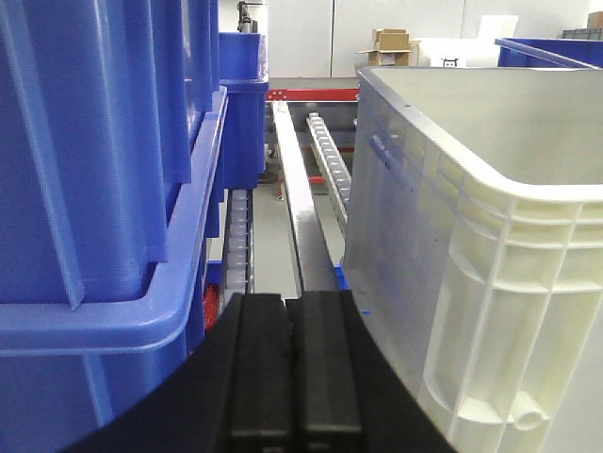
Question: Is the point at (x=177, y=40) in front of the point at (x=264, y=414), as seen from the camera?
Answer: no

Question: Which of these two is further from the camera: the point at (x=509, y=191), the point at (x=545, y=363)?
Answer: point at (x=545, y=363)

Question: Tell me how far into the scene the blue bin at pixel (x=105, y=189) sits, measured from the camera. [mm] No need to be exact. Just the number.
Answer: 205

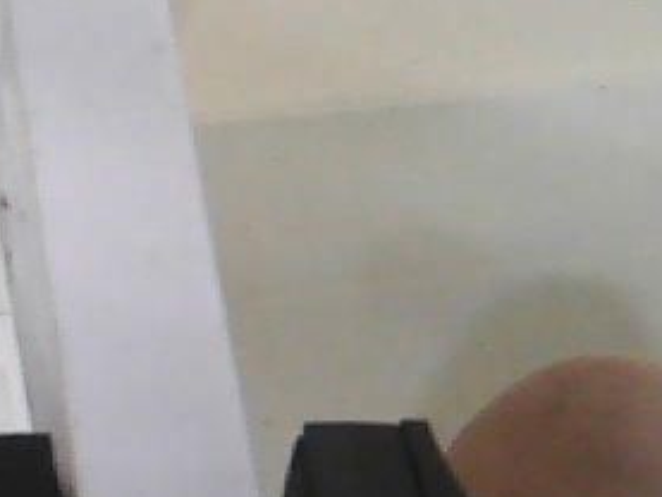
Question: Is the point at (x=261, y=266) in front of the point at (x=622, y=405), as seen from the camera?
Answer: no

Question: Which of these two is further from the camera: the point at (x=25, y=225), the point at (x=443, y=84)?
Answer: point at (x=443, y=84)

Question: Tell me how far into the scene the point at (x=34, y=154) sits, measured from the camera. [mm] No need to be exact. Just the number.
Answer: 103

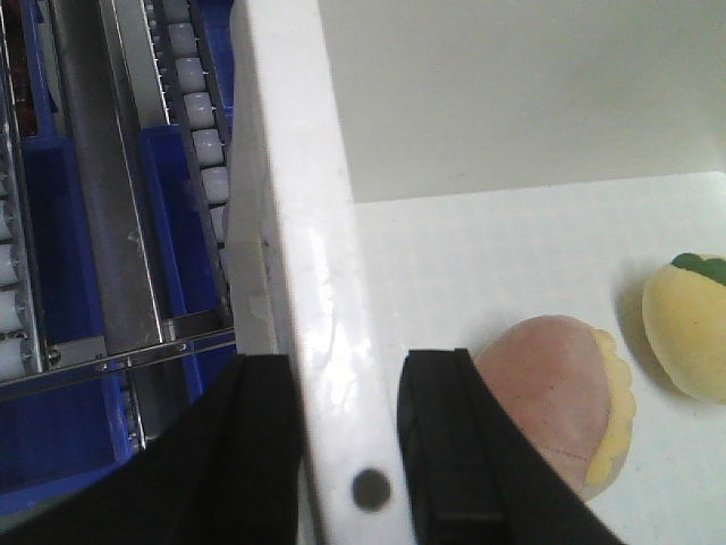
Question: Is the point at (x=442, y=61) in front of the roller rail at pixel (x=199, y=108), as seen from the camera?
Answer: yes

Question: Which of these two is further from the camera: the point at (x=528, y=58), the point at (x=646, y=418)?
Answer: point at (x=646, y=418)

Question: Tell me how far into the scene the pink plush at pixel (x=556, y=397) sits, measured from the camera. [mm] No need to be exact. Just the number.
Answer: 254

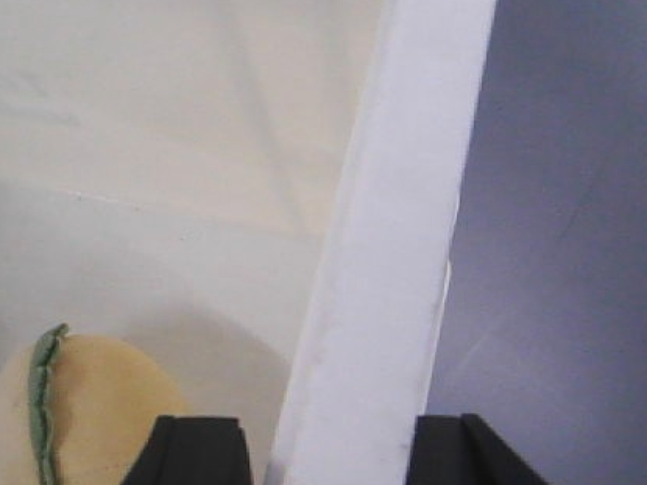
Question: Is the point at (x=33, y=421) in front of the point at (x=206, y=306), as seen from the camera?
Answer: yes

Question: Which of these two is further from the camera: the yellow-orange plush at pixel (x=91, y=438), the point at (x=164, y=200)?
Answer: point at (x=164, y=200)

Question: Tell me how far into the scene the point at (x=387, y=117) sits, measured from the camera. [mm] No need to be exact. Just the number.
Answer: 113

